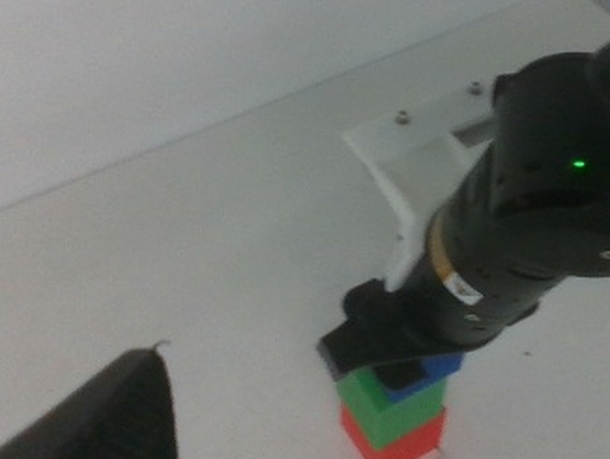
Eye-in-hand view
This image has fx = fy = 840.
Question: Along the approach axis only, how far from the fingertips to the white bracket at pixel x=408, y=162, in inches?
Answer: Close to 10.8 in.

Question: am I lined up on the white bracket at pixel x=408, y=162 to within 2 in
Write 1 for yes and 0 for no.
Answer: 0

